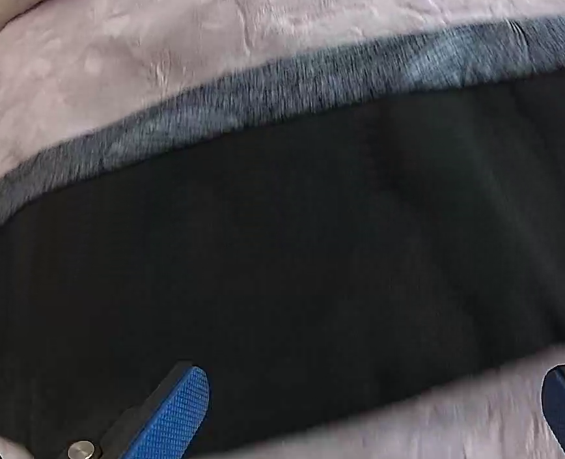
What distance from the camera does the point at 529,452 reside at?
0.421ft

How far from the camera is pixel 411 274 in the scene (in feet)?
0.50

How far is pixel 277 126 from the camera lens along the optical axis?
190mm

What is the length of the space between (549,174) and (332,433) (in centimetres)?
14.9

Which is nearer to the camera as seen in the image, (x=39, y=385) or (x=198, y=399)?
(x=198, y=399)

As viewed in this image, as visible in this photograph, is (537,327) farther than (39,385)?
No

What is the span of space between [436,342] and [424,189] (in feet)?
0.21

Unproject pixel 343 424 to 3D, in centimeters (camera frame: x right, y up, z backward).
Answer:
(2.4, -8.5, -16.1)

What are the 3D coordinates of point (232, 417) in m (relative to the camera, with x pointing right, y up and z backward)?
(-0.025, -0.082, -0.167)

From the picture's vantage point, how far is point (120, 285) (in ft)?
0.65

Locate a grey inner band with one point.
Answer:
[303, 79]

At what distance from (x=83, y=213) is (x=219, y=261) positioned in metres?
0.10

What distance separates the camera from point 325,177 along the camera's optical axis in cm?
17.6

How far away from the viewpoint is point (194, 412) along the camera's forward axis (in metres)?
0.10

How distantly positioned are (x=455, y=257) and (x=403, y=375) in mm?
52

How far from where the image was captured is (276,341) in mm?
166

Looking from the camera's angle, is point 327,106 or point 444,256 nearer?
point 444,256

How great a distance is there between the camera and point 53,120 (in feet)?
0.88
